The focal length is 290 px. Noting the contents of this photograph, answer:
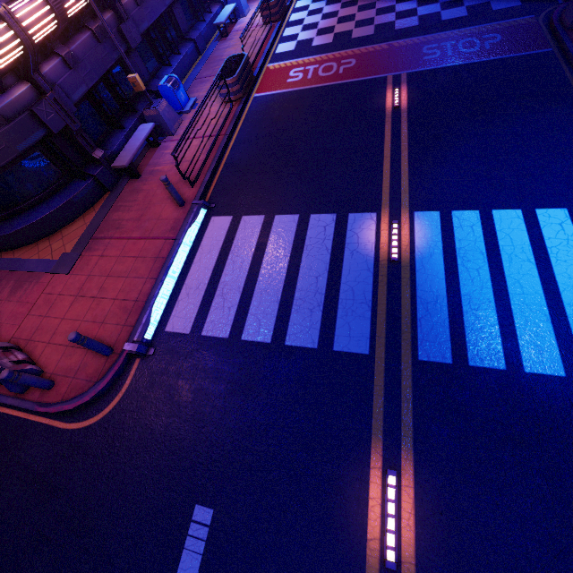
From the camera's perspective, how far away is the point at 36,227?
31.7ft

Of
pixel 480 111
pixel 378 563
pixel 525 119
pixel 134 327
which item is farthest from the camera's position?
pixel 480 111

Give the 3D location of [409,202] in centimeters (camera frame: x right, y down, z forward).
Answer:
(317, -216, 738)

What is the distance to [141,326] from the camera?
23.2 feet

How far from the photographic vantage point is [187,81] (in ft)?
46.2

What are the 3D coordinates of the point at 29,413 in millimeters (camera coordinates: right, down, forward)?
(-6089, 2997, 6777)

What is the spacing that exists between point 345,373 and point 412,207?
4.58m

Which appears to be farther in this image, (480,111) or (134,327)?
(480,111)

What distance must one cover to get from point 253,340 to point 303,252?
258 centimetres

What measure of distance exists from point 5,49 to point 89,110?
3.69 m

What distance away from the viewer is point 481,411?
189 inches

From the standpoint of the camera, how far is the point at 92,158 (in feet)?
32.8

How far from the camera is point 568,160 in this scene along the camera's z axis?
273 inches

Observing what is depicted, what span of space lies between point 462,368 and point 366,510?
2882 mm

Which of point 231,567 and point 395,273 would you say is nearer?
point 231,567

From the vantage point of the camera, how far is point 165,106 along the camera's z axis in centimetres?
1132

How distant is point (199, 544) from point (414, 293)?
19.8ft

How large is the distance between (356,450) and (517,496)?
2.29 m

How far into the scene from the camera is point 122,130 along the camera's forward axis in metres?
11.4

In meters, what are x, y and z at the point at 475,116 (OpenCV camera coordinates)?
(5.58, -5.00, 8.45)

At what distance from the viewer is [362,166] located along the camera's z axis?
8.47m

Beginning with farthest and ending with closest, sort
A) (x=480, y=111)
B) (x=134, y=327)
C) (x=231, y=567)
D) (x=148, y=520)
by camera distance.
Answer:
(x=480, y=111), (x=134, y=327), (x=148, y=520), (x=231, y=567)

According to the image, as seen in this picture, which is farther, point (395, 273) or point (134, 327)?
point (134, 327)
